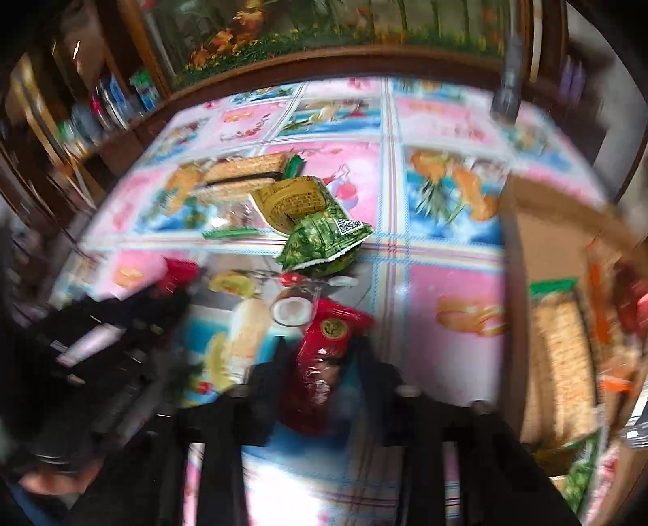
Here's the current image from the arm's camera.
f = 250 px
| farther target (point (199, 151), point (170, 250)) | point (199, 151) |
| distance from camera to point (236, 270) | 6.6 inches |
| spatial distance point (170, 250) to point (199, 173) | 4.7 inches |
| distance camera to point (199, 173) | 10.0 inches |
